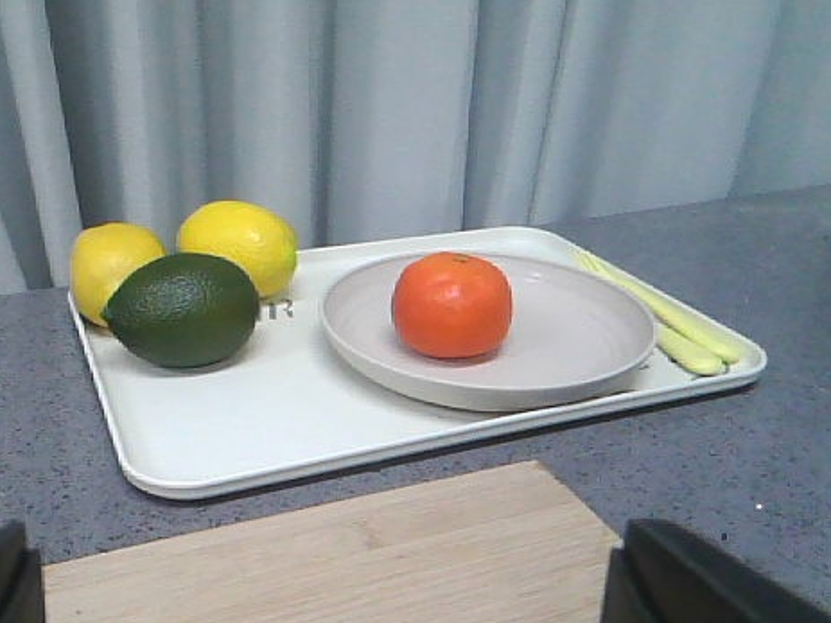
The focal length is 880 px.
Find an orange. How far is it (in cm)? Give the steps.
Position in the image: (453, 302)
Edge pixels: (392, 305), (512, 305)
Apparent size = 512 - 392 = 120 px
Real size ≈ 6.8 cm
Distance from the camera = focal length * real size / apparent size = 880 * 6.8 / 120 = 49.9 cm
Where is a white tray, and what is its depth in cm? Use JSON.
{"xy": [280, 413], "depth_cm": 46.7}
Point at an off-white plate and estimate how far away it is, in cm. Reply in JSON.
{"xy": [580, 338], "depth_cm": 55.6}
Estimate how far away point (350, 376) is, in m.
0.507
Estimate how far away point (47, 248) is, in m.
0.619
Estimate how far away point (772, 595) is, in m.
0.081
